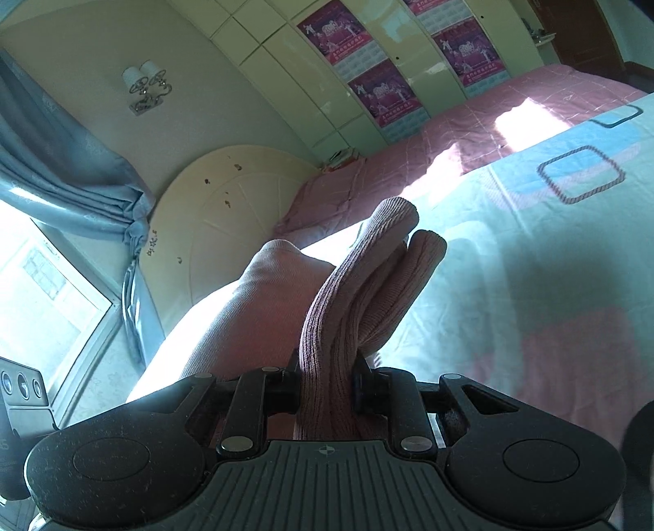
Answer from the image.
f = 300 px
What's the 3D distance the surface at [189, 330] to the light blue bedspread near [532, 244] in cm?
77.9 centimeters
The surface at [343, 55] — depth in cm?
181.4 centimeters
Compare the depth of the surface at [296, 306] and the surface at [419, 324]; which is closer to the camera?
The surface at [296, 306]
What distance separates the garment near [367, 286] from the camera in cm?
11.9 centimeters
